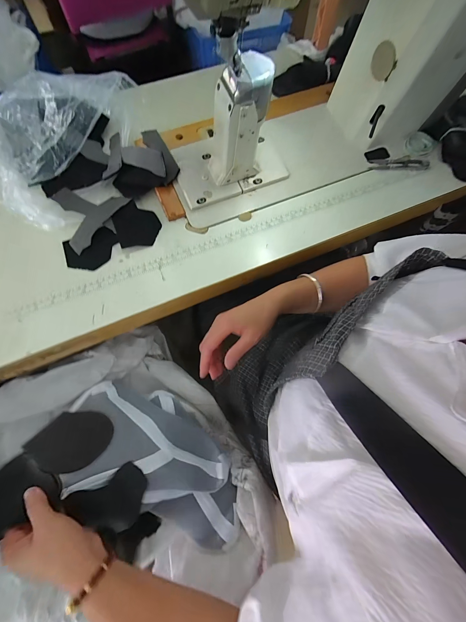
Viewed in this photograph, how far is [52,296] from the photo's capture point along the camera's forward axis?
434 mm

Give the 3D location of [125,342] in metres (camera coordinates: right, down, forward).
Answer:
(-0.209, 0.062, 0.529)

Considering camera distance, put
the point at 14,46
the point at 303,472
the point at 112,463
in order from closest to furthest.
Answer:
the point at 303,472 → the point at 112,463 → the point at 14,46

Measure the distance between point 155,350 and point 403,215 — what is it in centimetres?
56.0

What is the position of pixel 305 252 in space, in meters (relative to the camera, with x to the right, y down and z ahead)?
(0.130, -0.104, 0.483)

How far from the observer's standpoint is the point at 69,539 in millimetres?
299

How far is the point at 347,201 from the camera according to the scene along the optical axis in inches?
20.12

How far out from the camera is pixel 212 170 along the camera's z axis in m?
0.500

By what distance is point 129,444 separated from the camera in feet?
1.390

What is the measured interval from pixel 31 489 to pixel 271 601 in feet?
0.966

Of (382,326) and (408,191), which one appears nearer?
(382,326)

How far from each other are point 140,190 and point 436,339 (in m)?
0.500

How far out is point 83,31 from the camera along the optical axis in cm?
109.8

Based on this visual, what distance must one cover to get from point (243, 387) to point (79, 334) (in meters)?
0.289

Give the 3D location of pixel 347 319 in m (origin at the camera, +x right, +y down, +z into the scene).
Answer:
(0.131, 0.010, 0.311)

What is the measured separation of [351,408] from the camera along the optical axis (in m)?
0.226

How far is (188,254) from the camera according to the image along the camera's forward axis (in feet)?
1.533

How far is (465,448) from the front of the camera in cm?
16.2

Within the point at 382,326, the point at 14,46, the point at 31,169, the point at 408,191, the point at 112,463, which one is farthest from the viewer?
the point at 14,46

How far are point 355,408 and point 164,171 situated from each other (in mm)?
468

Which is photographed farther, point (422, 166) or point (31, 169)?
point (422, 166)

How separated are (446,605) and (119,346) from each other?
1.669ft

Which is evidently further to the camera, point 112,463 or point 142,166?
point 142,166
